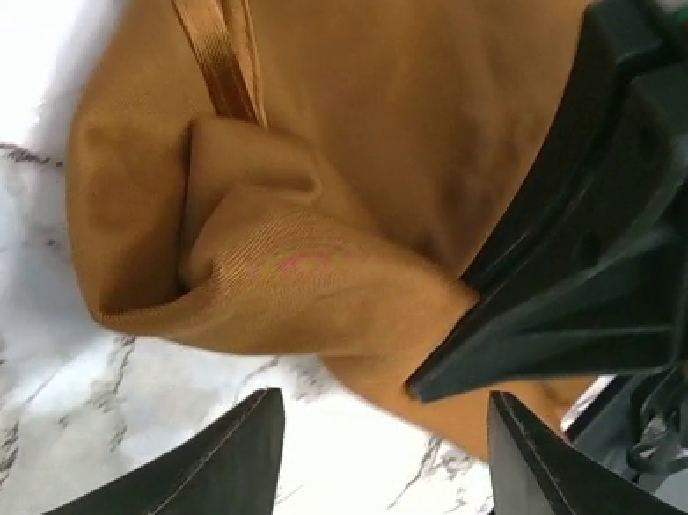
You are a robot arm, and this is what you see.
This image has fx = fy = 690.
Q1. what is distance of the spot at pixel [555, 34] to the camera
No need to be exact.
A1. Somewhere near 24 centimeters.

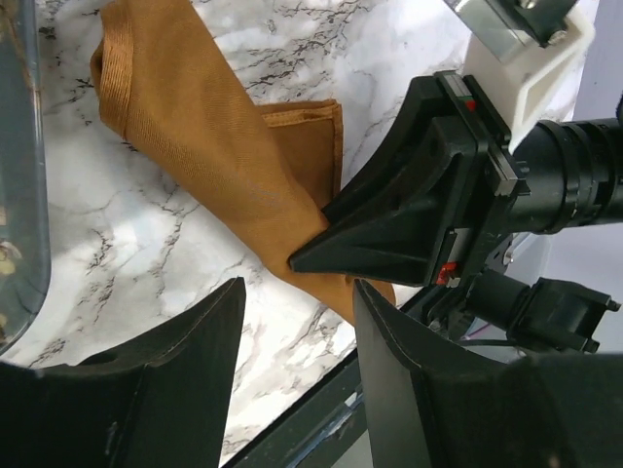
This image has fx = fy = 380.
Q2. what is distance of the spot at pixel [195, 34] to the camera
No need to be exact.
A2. Somewhere near 15 centimeters.

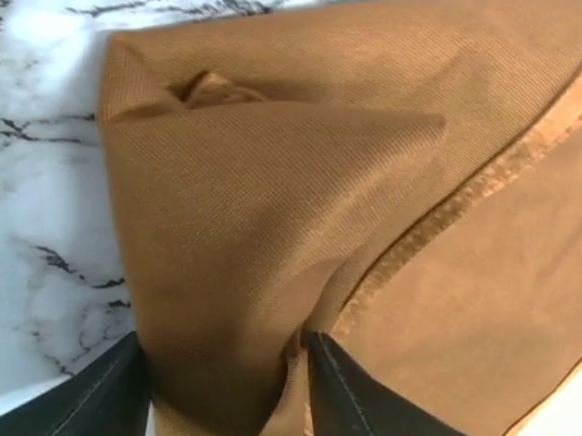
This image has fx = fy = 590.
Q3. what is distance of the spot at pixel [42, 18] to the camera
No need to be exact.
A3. Somewhere near 10 centimeters.

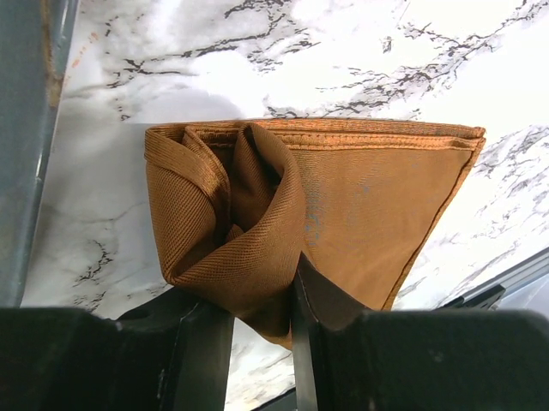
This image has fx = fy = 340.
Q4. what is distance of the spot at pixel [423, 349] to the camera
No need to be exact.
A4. Somewhere near 3 centimeters.

